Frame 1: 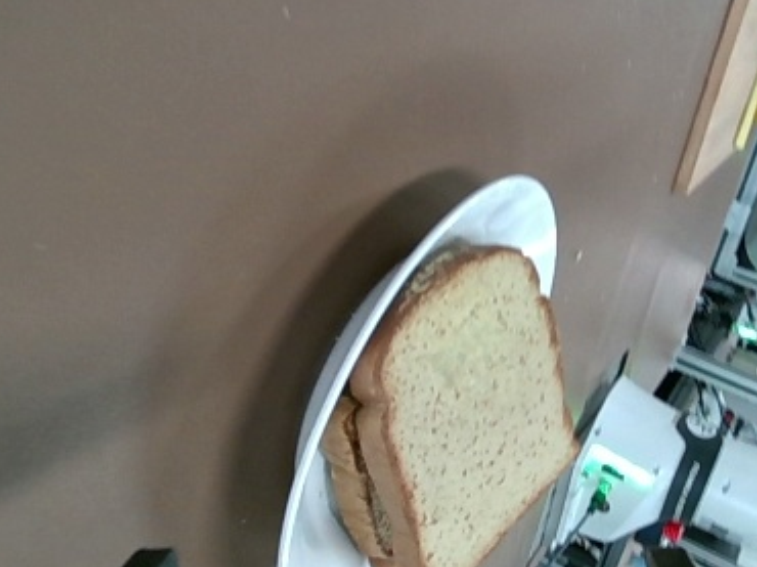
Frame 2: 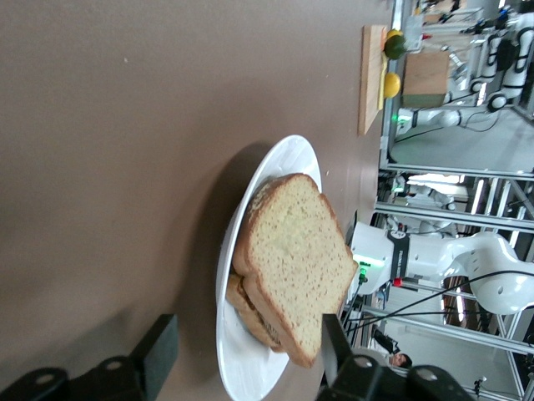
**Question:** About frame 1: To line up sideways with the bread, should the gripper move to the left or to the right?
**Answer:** right

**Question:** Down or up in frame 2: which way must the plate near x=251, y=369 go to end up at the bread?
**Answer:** up

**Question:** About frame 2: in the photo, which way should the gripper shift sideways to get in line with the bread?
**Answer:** right

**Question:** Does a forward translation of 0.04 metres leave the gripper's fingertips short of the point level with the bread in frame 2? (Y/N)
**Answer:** Y

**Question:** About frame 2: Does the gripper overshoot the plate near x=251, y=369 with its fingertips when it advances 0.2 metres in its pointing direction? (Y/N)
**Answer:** Y

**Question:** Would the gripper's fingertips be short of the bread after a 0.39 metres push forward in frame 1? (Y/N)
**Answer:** N

